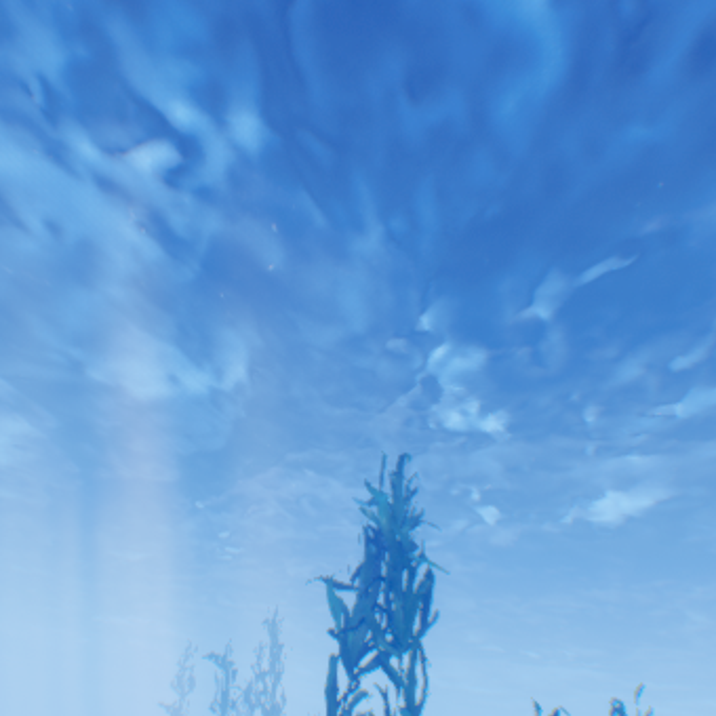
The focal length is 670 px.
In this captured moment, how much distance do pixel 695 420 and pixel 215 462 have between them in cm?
1377

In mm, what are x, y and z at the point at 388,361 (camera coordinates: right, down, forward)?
(621, 124, 16211)

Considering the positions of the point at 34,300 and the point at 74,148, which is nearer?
the point at 74,148

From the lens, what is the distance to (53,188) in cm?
1246

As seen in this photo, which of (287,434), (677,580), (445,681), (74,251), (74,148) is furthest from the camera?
(445,681)

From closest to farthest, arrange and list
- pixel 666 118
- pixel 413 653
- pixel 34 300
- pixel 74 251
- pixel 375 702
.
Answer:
pixel 413 653 < pixel 666 118 < pixel 74 251 < pixel 34 300 < pixel 375 702

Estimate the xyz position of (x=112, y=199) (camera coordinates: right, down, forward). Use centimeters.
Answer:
(-472, -301, 1257)

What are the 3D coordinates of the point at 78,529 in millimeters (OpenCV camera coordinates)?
(-13261, 8141, 29954)

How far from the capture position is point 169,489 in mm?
24480

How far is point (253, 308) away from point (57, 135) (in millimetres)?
5331

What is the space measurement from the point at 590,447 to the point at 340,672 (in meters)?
42.2

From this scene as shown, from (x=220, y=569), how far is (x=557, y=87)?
2836cm

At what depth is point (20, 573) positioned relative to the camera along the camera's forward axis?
38.9 m

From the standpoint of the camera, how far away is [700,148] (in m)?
11.0

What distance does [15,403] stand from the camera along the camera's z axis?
19.9m

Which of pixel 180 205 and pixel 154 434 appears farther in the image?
pixel 154 434

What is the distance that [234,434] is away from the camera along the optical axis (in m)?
20.2

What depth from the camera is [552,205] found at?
12.0 m

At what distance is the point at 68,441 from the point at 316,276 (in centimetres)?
1282

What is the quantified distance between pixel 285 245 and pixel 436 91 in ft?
13.8

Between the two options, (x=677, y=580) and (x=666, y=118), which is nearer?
(x=666, y=118)

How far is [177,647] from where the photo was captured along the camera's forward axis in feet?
176

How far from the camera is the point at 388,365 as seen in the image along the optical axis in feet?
53.7
